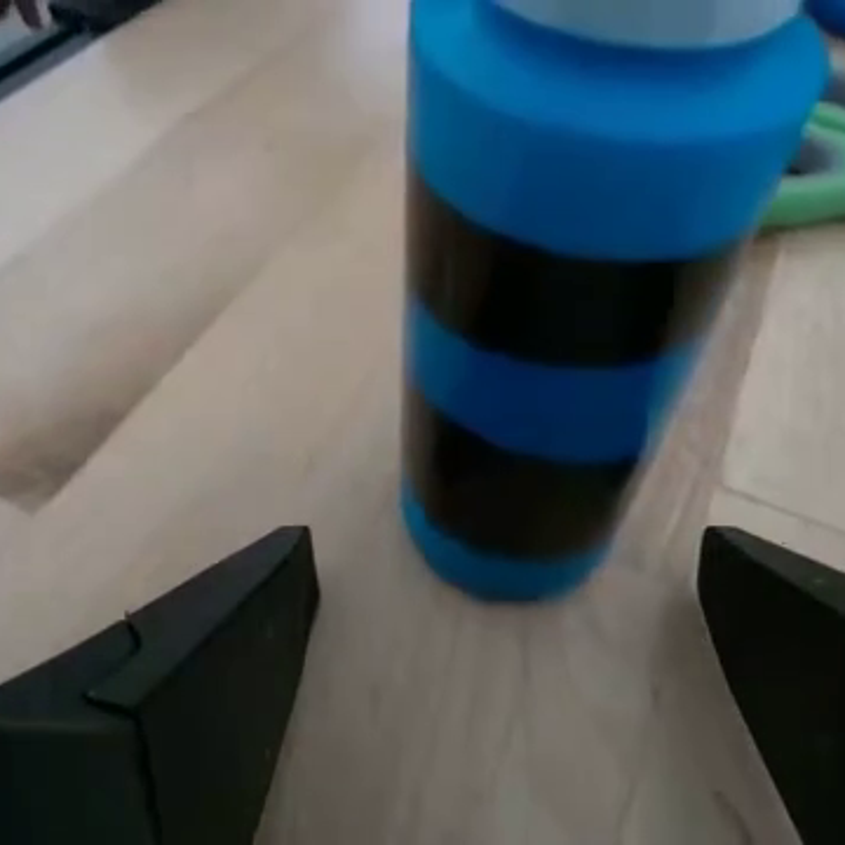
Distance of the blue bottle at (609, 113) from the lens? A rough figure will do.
5 centimetres
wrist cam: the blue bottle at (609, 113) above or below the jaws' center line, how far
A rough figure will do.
6 centimetres up
